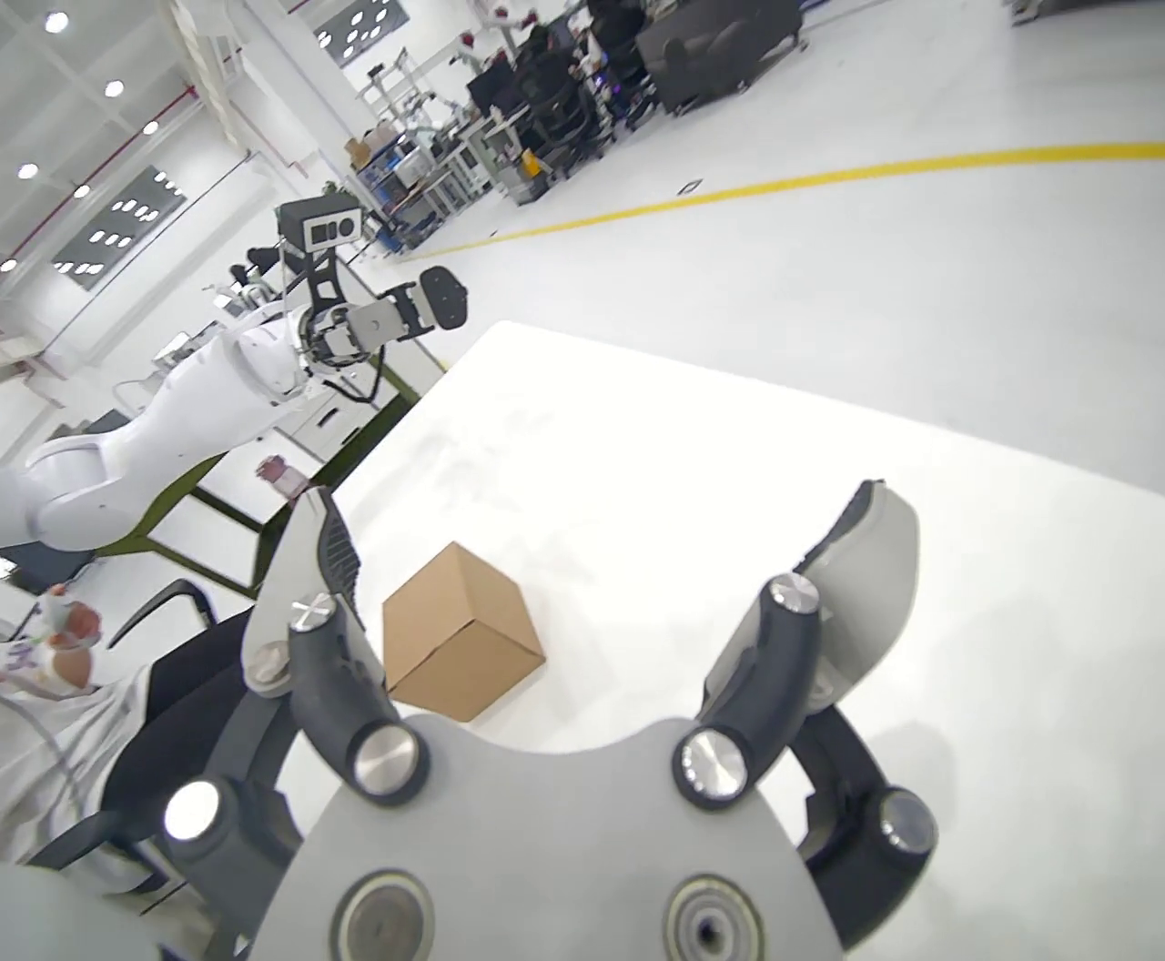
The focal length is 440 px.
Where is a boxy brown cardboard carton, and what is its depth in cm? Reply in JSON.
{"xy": [459, 632], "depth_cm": 27.9}
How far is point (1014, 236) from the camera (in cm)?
102.3
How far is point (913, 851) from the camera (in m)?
0.054
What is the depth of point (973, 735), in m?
0.167
